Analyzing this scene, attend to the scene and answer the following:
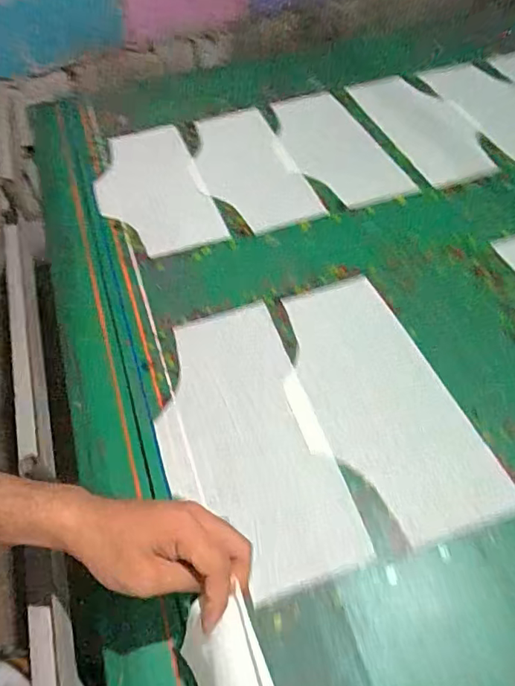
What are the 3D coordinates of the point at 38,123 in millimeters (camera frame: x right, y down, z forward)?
(-414, -414, 933)

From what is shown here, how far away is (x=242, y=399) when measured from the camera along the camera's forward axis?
23.42 inches

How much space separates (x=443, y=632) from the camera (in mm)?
442

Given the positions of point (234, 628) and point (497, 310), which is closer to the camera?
point (234, 628)

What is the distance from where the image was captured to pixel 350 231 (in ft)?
2.466

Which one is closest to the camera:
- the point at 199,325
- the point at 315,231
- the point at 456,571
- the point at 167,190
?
the point at 456,571

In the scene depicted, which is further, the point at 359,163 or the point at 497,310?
the point at 359,163

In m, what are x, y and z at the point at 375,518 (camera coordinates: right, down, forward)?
(0.121, 0.181, 0.508)

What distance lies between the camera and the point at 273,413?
0.586 m

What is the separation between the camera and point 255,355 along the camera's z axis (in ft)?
2.036

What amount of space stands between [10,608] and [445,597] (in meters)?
0.436

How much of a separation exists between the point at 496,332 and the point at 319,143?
1.759ft

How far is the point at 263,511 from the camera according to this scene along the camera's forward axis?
518 millimetres

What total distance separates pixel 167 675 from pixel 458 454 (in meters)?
0.358

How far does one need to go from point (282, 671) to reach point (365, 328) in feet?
1.226

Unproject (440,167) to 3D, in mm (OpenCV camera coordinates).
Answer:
(503, -482, 1354)

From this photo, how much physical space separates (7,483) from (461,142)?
1342 millimetres

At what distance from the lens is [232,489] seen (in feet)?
1.748

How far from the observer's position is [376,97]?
115.1 cm

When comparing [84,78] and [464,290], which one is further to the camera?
[84,78]

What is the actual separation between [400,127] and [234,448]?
1022mm

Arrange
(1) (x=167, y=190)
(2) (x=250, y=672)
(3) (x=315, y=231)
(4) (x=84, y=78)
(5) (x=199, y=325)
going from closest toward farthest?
1. (2) (x=250, y=672)
2. (5) (x=199, y=325)
3. (3) (x=315, y=231)
4. (1) (x=167, y=190)
5. (4) (x=84, y=78)

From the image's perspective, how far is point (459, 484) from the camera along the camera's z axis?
0.516 meters
